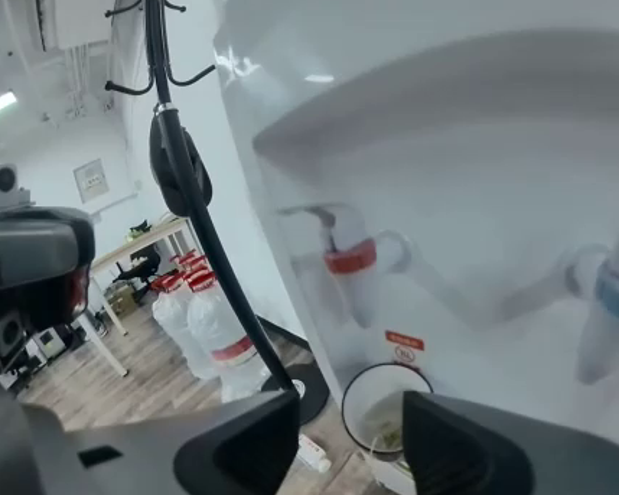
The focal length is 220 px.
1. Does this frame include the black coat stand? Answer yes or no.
Yes.
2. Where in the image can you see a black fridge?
No black fridge visible.
